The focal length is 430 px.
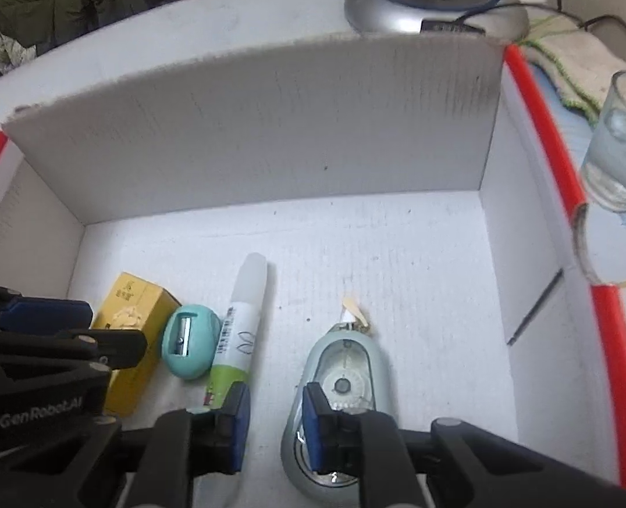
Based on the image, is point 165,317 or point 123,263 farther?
point 123,263

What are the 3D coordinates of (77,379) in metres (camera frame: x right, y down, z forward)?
(-0.071, 0.037, 0.114)

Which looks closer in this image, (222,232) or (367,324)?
(367,324)

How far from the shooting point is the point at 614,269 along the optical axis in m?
0.221

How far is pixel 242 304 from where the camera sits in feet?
0.734

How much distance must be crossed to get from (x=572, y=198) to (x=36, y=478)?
0.162 meters

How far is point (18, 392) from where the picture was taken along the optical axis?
8.7cm

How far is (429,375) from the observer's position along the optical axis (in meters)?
0.208

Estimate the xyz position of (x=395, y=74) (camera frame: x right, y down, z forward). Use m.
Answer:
(0.040, -0.087, 0.193)

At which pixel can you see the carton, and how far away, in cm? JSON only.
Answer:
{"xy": [130, 313], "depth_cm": 21.2}

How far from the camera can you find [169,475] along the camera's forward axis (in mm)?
64

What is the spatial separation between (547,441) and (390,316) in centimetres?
10.7

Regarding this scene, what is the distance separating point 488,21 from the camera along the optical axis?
0.322m

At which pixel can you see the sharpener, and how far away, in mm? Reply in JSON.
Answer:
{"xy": [188, 342], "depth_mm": 214}

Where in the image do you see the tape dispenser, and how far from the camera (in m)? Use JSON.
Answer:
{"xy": [340, 389], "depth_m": 0.195}

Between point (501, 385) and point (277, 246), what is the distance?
149mm

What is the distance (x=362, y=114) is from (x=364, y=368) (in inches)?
5.02

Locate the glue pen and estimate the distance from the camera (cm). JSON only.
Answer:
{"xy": [244, 319], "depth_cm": 21.8}

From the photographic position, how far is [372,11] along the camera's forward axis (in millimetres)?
356

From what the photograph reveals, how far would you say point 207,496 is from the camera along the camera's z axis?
190mm

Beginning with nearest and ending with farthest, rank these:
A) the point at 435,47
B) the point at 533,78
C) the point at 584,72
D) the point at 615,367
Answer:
1. the point at 615,367
2. the point at 533,78
3. the point at 435,47
4. the point at 584,72
